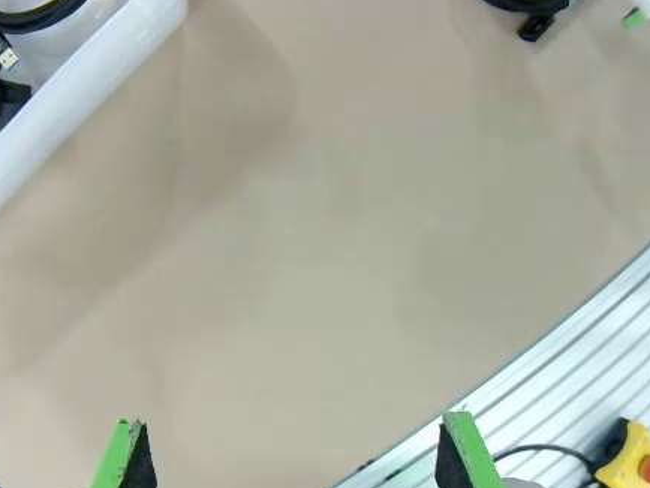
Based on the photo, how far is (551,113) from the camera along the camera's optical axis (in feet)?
1.288

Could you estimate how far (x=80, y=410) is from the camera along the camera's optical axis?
1.265 ft

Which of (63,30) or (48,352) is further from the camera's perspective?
(48,352)

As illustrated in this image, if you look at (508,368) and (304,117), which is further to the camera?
(508,368)

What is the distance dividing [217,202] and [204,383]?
13.6 cm

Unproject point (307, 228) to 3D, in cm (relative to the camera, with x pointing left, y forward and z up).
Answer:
(1.2, 38.7, 1.1)

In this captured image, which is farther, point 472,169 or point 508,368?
point 508,368

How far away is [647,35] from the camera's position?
39.3 cm

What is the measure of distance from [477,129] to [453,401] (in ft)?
0.687

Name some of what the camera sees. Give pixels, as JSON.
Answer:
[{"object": "clear plastic bin", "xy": [117, 42]}]

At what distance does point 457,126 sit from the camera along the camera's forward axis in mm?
389

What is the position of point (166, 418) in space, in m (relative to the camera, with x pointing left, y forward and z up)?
(0.122, 0.391, -0.134)

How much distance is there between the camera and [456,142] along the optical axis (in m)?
0.389

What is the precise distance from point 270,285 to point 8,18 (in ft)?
0.892

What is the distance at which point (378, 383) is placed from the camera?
0.400 m

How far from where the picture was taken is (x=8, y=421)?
382 mm

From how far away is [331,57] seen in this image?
1.244 feet

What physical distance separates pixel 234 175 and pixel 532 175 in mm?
223
